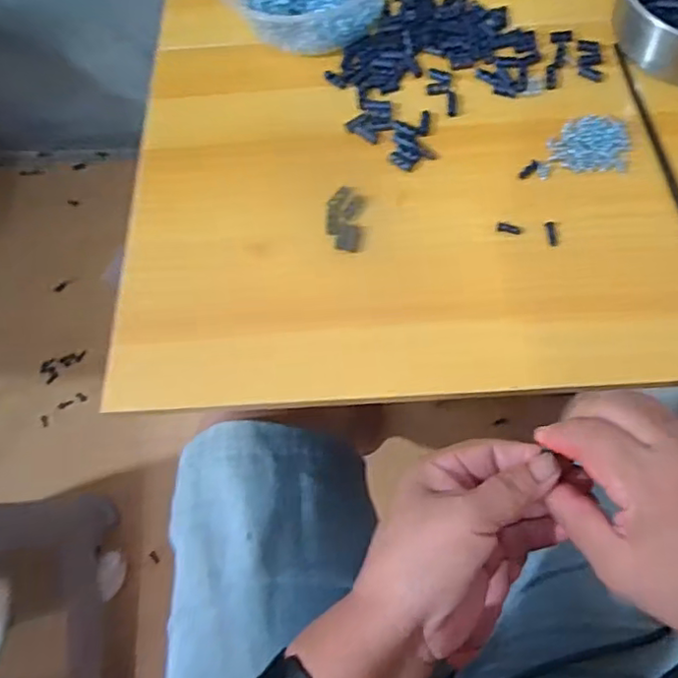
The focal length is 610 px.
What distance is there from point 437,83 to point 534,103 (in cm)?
7.4

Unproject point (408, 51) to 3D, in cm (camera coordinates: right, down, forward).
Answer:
(5.7, -21.8, 45.2)

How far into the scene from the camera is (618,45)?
16.44 inches

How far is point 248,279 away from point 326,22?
20.0cm

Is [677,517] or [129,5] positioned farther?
[129,5]

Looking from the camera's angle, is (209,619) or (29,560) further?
(29,560)

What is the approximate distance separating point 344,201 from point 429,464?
0.203 m

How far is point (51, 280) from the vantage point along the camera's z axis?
1039 millimetres

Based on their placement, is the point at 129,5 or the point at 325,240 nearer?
the point at 325,240

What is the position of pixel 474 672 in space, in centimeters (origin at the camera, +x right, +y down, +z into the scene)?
(9.4, 22.0, 40.2)

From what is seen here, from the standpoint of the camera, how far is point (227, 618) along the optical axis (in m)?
0.398

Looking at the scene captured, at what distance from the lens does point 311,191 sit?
429 mm

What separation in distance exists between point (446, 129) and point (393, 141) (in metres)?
0.040

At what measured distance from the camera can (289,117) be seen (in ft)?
1.490

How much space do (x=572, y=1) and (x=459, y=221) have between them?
209mm

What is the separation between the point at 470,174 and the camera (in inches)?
16.29

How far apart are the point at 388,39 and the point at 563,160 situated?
0.165 metres

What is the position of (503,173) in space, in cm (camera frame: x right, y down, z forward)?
(11.7, -11.7, 40.8)

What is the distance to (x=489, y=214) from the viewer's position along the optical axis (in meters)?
0.402

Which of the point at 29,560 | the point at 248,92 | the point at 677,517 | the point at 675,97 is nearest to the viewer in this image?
the point at 677,517

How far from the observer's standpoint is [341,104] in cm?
45.1

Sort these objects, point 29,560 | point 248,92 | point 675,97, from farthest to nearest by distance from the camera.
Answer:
point 29,560 > point 248,92 > point 675,97

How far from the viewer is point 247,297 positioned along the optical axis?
0.409m
